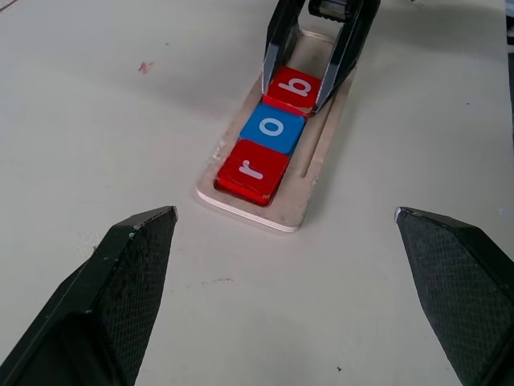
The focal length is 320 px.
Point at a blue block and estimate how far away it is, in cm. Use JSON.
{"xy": [271, 128], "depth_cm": 18.5}
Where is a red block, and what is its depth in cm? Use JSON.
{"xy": [252, 170], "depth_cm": 17.0}
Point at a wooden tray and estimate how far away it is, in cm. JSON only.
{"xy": [284, 215], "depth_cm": 16.4}
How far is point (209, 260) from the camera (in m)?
0.151
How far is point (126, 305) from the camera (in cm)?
6.6
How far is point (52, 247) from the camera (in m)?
0.148
